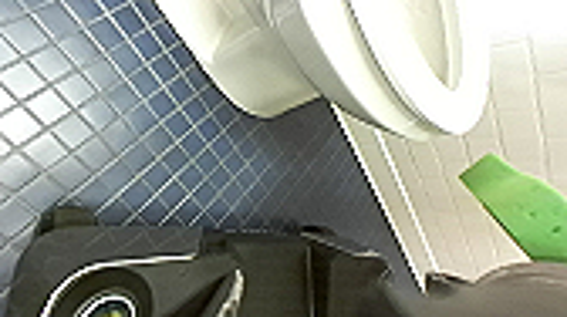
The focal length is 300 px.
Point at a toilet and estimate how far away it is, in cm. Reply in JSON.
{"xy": [386, 55], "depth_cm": 34.7}
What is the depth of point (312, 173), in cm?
88.2
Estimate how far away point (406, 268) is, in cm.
124.0
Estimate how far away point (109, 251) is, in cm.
33.9
